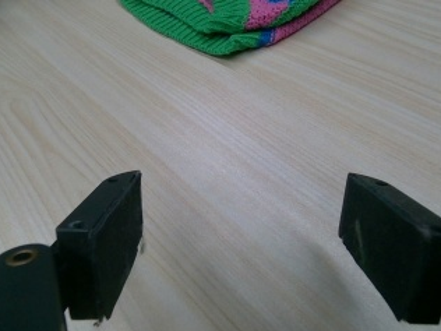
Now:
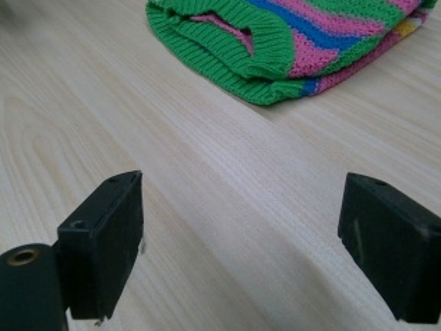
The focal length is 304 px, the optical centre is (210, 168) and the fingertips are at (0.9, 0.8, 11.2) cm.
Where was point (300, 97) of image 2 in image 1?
[258, 47]
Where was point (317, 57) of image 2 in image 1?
[270, 9]
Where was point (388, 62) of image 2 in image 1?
[335, 13]
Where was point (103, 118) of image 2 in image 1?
[78, 79]
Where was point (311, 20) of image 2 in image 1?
out of view
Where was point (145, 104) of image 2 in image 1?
[117, 65]
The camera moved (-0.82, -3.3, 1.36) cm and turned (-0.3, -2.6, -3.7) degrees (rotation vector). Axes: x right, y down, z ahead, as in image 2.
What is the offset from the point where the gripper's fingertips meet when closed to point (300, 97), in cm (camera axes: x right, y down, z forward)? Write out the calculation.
Same point in image 1: (258, 47)
Lens distortion: small
Without the rotation = (258, 47) rotated by (0.3, 2.6, 3.7) degrees = (280, 48)
Shift in y = 48 − 97 = -49 px
Pixels from centre = 48 − 168 = -120 px
Depth = (focal length × move down − pixels from centre × move ahead) / shift = (304 × (-3.3) − (-120) × 1.36) / (-49) = (-1003.2 − (-163.2)) / (-49) = -840 / (-49) = 17.1 cm
Right of the camera = (x − centre x) × depth / focal length = (300 − 210) × 17.1 / 304 = 5.1 cm
Down from the camera = (y − centre y) × depth / focal length = (97 − 168) × 17.1 / 304 = -4.0 cm
From the fingertips = (right, down, depth) − fingertips = (5.1, -4.0, 17.1) − (0.9, 0.8, 11.2) = (4.2, -4.8, 5.9) cm
Would the fingertips close on that exact spot? no
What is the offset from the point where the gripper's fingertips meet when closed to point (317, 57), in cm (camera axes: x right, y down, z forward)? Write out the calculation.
Same point in image 1: (270, 9)
Lens distortion: small
Without the rotation = (270, 9) rotated by (0.3, 2.6, 3.7) degrees = (295, 10)
Shift in y = 10 − 57 = -47 px
Pixels from centre = 10 − 168 = -158 px
Depth = (focal length × move down − pixels from centre × move ahead) / shift = (304 × (-3.3) − (-158) × 1.36) / (-47) = (-1003.2 − (-214.88)) / (-47) = -788.32 / (-47) = 16.8 cm
Right of the camera = (x − centre x) × depth / focal length = (317 − 210) × 16.8 / 304 = 5.9 cm
Down from the camera = (y − centre y) × depth / focal length = (57 − 168) × 16.8 / 304 = -6.1 cm
From the fingertips = (right, down, depth) − fingertips = (5.9, -6.1, 16.8) − (0.9, 0.8, 11.2) = (5.0, -6.9, 5.6) cm
Would the fingertips close on that exact spot? no
